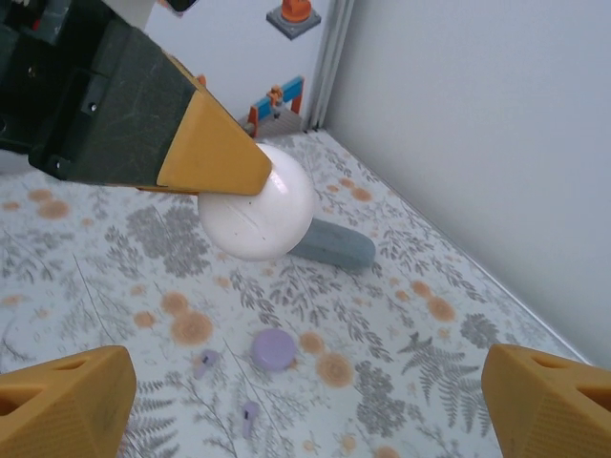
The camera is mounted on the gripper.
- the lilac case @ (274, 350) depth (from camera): 16 inches
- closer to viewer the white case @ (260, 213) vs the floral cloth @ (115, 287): The white case
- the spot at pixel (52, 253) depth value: 19 inches
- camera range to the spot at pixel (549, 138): 21 inches
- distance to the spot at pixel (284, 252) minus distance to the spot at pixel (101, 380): 3 inches
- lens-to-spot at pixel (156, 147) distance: 5 inches
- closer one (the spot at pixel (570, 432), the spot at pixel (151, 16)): The spot at pixel (570, 432)
